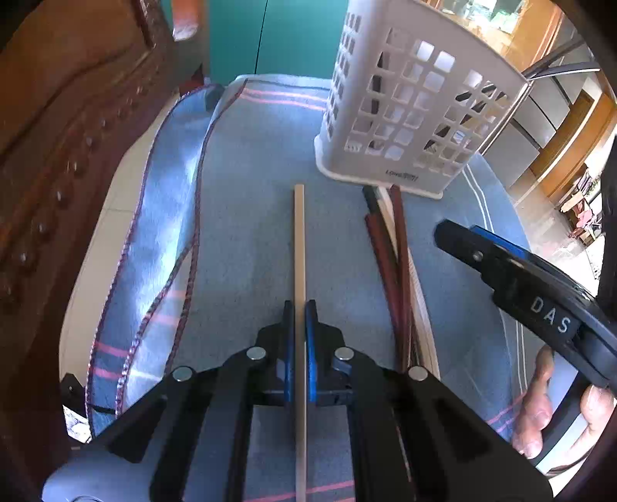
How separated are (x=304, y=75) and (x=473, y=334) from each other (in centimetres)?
126.9

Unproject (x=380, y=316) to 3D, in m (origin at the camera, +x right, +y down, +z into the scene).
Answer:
(0.051, 0.041, 0.135)

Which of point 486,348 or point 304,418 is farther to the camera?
point 486,348

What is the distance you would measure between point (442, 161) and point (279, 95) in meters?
0.187

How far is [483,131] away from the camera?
0.130m

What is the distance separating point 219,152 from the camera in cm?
16.6

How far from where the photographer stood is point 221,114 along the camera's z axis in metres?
0.187

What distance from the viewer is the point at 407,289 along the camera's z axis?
14.3 centimetres

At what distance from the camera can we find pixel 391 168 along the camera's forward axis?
0.588ft

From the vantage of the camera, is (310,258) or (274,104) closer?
(310,258)

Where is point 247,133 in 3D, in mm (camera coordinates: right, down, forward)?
(-45, -101, 185)

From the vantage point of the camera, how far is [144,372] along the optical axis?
0.279ft

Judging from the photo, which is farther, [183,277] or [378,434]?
[183,277]

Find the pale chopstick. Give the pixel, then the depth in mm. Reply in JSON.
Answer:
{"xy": [299, 247], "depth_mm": 142}

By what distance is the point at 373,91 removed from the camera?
120mm

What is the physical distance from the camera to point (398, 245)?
0.527 ft

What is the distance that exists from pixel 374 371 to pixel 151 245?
0.447ft

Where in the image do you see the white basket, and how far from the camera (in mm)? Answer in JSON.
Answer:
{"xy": [408, 116], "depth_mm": 133}

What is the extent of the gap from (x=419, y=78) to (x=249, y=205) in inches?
5.55
